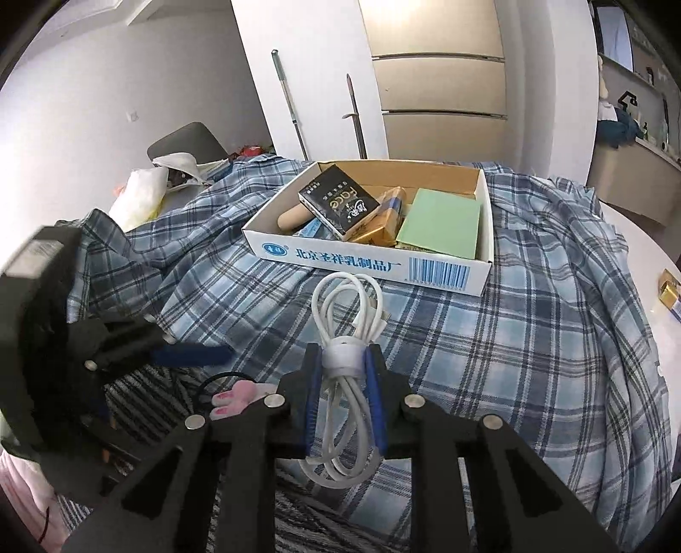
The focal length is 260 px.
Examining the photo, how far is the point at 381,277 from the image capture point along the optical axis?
22.7cm

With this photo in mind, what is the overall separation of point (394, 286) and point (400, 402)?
15.2 cm

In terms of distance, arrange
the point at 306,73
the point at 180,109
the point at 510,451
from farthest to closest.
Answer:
the point at 180,109, the point at 306,73, the point at 510,451

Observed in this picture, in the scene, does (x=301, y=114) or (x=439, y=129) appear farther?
(x=301, y=114)

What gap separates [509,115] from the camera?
101.8 centimetres

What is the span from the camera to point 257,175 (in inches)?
17.38

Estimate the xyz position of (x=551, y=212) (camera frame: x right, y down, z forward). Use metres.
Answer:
(0.244, -0.083, 0.220)

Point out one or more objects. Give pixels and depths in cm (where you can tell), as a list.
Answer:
- beige roll [294, 217]: 26.3 cm
- black packet [339, 202]: 22.8 cm
- cardboard box [370, 260]: 21.5 cm
- gold packet [379, 221]: 22.7 cm
- small yellow box [670, 294]
- plaid cloth [511, 332]: 16.8 cm

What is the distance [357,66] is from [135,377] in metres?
1.653

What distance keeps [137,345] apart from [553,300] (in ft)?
1.050

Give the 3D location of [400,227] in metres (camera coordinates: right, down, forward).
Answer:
(0.057, -0.053, 0.237)

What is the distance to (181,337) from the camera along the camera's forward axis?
0.226 m

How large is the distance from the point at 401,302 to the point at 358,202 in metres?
0.095

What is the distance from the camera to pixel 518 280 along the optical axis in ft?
0.646

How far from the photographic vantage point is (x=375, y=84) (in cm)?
117.2

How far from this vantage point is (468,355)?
165mm

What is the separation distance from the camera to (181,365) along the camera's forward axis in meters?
0.148

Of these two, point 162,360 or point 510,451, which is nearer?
point 510,451
